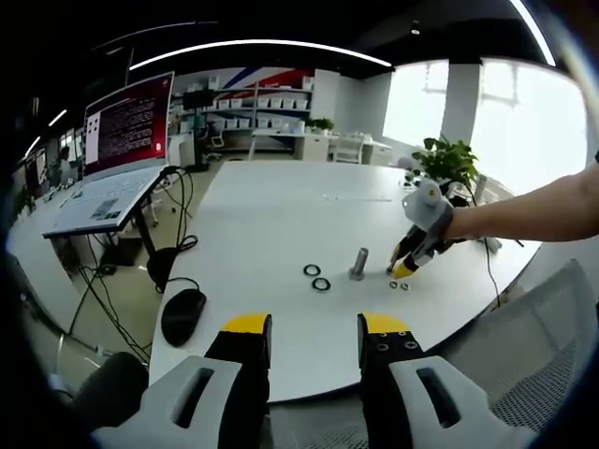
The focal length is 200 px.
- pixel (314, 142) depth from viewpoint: 2.98 m
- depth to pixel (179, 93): 3.59 m
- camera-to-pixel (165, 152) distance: 0.36 m
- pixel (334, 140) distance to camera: 3.14 m
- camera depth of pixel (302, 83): 4.33 m
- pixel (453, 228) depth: 0.26 m
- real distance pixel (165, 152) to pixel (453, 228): 0.62 m
